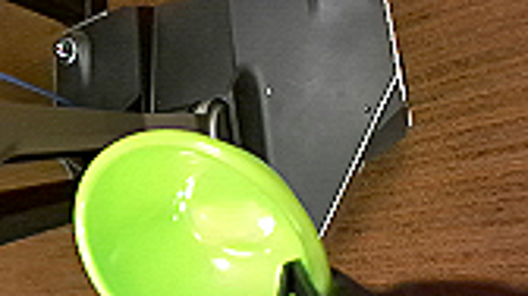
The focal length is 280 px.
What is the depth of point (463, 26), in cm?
58.3
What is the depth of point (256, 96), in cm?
43.3
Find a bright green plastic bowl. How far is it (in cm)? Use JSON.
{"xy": [193, 222], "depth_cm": 16.6}
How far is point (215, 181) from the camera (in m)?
0.155
